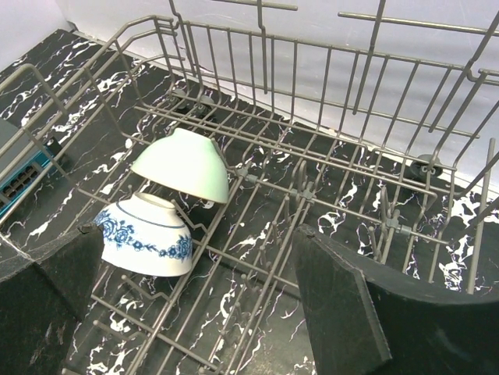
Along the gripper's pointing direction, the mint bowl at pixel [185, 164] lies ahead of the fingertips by 0.17 meters.
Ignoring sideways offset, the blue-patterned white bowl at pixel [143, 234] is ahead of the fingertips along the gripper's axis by 0.09 meters.
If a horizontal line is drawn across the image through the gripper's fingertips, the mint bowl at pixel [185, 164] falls above it.
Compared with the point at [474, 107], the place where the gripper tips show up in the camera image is lower.
